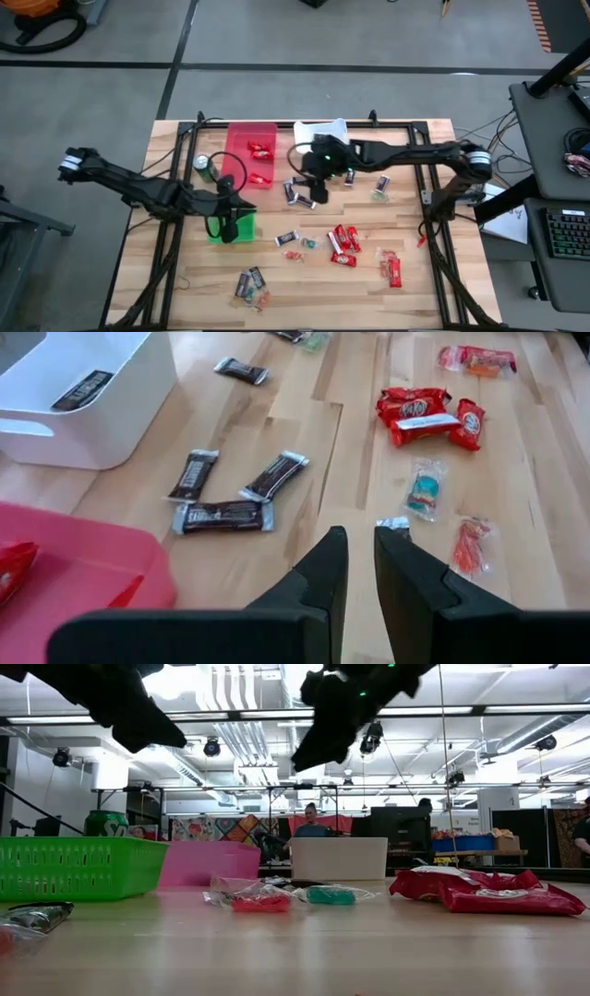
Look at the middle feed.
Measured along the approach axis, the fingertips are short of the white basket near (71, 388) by 31.1cm.
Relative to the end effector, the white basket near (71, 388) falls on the left.
